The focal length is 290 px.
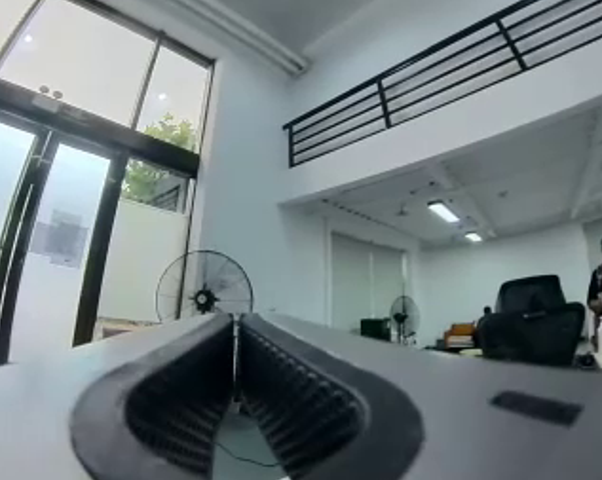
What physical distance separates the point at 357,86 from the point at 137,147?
2.952 meters

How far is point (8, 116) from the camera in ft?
5.750

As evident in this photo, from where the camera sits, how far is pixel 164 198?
10.432ft

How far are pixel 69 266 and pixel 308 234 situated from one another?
326.7cm

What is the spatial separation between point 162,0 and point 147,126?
196.4cm

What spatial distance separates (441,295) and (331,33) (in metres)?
6.414

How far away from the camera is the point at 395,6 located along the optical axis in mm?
3273

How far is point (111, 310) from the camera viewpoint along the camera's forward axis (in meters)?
2.588

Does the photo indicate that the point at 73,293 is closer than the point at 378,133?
Yes

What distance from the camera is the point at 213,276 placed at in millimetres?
2384

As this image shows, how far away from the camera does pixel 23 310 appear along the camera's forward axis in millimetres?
1923

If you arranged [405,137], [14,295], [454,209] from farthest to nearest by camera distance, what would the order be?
[454,209] → [405,137] → [14,295]

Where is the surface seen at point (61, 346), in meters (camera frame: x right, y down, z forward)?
(-2.181, 1.170, 2.168)

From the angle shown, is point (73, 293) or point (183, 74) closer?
point (73, 293)

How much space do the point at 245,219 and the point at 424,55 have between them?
2.988m

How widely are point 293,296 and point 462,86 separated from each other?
333.8cm

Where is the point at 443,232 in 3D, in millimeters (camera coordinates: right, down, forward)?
(3296, -81, 6664)

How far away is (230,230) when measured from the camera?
11.248 feet

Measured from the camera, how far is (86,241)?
242.4 centimetres

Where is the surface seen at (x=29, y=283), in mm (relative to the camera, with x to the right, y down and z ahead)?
(-2455, 569, 1980)

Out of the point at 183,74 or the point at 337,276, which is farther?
the point at 337,276

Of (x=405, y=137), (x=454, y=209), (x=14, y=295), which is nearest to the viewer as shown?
(x=14, y=295)

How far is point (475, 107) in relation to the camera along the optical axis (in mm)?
2497
